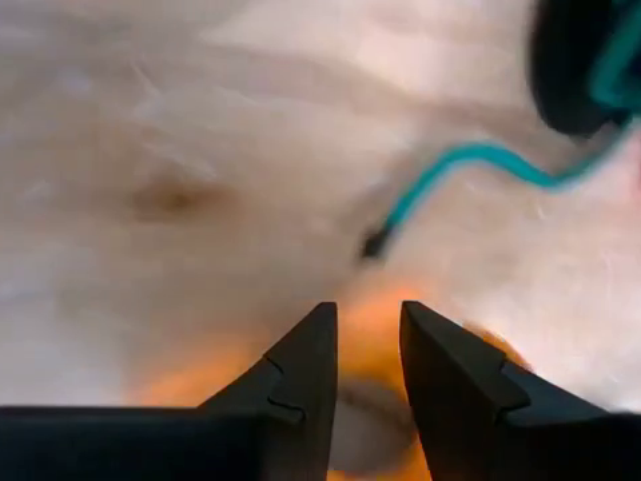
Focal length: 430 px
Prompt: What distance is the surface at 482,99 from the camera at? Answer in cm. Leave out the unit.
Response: 12.1

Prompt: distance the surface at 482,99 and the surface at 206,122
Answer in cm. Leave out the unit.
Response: 7.8

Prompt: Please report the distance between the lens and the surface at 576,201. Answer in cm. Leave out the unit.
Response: 16.1

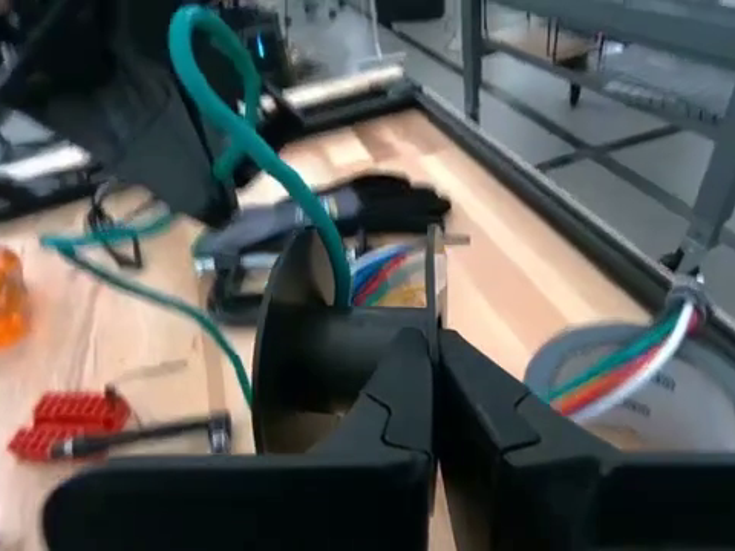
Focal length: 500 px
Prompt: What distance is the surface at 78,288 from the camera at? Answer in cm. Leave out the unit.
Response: 48.0

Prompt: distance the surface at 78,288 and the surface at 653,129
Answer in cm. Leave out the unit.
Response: 229.5

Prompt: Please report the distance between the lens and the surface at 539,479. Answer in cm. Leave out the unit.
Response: 5.0

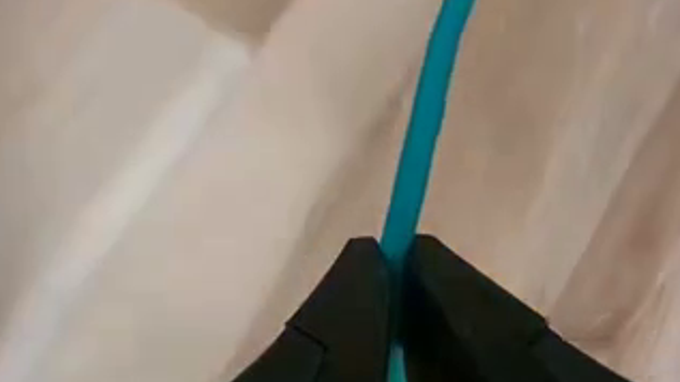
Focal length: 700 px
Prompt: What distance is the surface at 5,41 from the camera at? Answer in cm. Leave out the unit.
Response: 17.4

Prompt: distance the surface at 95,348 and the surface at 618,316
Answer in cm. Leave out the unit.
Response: 13.5

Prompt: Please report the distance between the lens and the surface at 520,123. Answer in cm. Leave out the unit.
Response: 20.1

